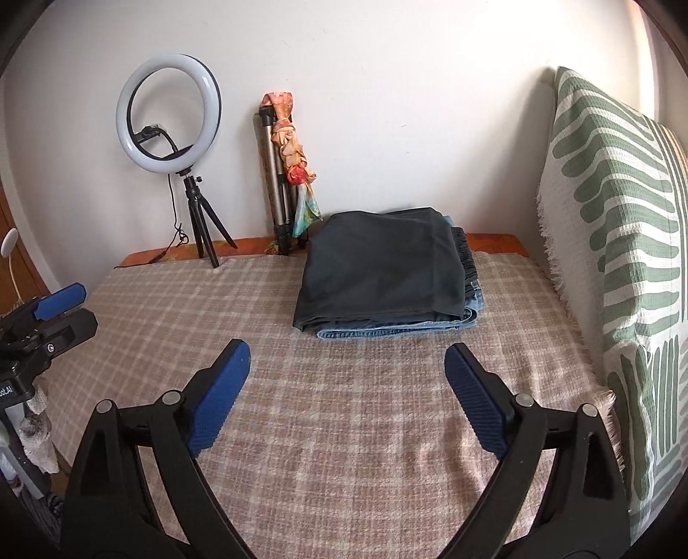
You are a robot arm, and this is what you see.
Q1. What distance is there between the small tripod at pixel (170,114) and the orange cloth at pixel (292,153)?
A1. around 0.329 m

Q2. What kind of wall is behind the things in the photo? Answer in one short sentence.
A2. They are in front of a plain, pale wall.

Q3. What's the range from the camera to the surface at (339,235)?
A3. around 0.446 m

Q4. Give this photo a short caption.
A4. Folded clothes on a covered bed

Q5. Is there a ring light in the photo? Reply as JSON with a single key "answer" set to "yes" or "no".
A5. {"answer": "yes"}

